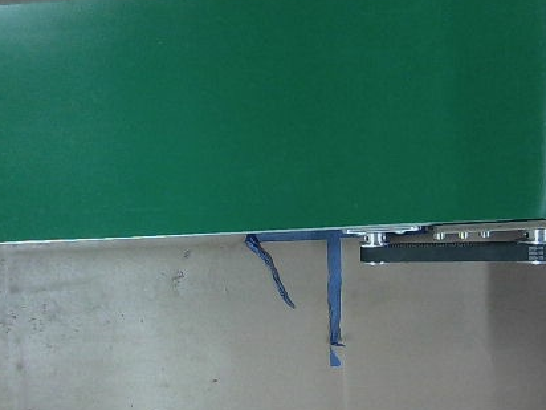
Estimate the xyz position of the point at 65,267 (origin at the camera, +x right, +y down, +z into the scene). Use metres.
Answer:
(-0.159, 0.048, 0.469)

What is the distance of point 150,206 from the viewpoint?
393 mm

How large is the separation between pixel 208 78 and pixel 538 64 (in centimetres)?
20.4

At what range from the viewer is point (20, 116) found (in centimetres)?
39.5

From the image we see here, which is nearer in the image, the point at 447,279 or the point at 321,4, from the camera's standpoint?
the point at 321,4

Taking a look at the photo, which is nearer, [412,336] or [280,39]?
[280,39]

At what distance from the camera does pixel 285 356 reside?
0.466 metres

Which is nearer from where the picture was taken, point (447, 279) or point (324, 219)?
point (324, 219)

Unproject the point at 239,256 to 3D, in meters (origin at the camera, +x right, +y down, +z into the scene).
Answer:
(-0.026, 0.039, 0.465)

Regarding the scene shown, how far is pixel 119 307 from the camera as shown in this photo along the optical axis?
0.469 m

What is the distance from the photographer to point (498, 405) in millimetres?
462

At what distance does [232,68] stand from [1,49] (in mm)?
147

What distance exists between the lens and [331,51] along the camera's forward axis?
388 mm

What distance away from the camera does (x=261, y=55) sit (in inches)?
15.34

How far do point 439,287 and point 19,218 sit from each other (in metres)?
0.300

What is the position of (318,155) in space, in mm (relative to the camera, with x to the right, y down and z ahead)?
(29, -31, 391)

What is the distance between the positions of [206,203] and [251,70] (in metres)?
0.088

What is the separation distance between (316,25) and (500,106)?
125 mm

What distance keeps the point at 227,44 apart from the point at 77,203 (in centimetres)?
13.9

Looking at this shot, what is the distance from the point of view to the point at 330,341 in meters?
0.465

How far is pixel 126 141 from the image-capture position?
0.394m
